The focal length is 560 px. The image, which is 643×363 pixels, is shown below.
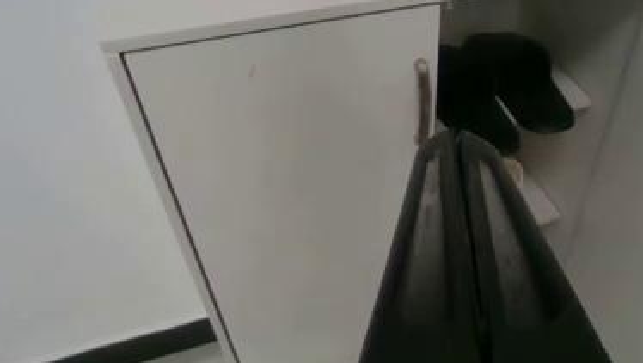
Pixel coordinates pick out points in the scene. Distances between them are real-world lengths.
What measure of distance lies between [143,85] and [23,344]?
76.3 centimetres

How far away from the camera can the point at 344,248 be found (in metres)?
0.614

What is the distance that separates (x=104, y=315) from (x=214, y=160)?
0.635m

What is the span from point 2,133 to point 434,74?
55.7cm

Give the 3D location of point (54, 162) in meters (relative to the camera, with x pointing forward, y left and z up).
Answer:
(0.799, 0.343, 0.025)

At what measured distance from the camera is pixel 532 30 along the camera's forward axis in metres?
0.781

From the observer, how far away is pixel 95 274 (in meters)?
0.948

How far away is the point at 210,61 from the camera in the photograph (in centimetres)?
43.2

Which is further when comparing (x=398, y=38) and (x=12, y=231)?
(x=12, y=231)

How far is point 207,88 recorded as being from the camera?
0.445m

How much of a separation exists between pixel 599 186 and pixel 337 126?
404 millimetres

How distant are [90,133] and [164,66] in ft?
1.317

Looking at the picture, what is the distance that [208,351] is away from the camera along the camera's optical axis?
110.2 centimetres

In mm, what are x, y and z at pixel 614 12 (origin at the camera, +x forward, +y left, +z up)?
(590, -329, 190)

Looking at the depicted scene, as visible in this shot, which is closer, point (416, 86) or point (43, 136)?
point (416, 86)

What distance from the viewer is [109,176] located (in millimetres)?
830

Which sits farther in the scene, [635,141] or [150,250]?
[150,250]

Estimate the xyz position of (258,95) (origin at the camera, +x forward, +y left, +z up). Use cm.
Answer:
(46.2, 4.8, 6.8)

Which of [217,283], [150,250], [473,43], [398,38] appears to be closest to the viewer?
[398,38]

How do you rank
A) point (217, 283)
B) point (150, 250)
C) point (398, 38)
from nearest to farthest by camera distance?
point (398, 38) → point (217, 283) → point (150, 250)

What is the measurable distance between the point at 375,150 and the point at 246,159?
119 mm

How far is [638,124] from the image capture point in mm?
595

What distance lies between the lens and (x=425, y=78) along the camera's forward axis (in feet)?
1.594
